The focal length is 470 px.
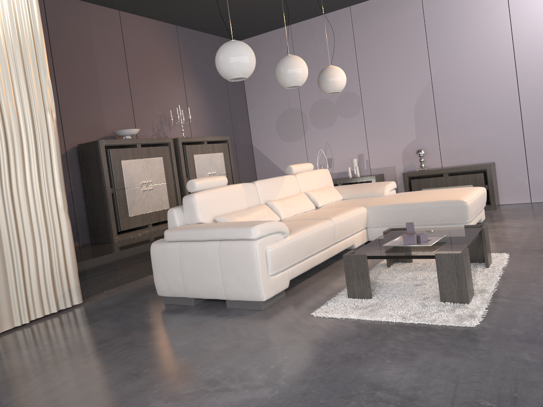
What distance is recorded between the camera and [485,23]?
19.2 feet

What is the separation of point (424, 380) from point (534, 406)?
0.38 meters

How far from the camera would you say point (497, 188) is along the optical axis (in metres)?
5.84

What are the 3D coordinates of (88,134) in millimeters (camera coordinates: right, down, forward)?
(-2026, -510, 5210)

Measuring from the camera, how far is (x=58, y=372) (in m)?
2.34

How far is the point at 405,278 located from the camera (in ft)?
10.3

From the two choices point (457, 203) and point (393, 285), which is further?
point (457, 203)

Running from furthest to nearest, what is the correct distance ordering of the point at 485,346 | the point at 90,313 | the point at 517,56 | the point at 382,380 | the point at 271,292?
the point at 517,56 > the point at 90,313 > the point at 271,292 > the point at 485,346 > the point at 382,380

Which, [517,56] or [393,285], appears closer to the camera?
[393,285]

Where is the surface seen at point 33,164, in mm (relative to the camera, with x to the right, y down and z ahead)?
(-1734, -119, 3424)

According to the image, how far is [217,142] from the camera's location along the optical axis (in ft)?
22.3

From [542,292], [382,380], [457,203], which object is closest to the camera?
[382,380]

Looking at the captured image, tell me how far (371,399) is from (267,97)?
633cm

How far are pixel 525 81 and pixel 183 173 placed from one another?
170 inches

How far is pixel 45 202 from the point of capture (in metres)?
3.49

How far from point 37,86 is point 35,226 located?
1.05 meters

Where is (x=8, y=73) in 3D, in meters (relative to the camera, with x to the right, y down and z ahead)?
(-1.87, -0.76, 3.34)

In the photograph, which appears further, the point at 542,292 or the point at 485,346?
the point at 542,292

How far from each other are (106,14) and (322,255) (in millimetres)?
3990

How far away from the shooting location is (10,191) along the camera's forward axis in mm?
3257

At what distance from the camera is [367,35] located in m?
6.66

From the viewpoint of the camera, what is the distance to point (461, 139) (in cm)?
614

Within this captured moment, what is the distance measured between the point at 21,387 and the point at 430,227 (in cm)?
322
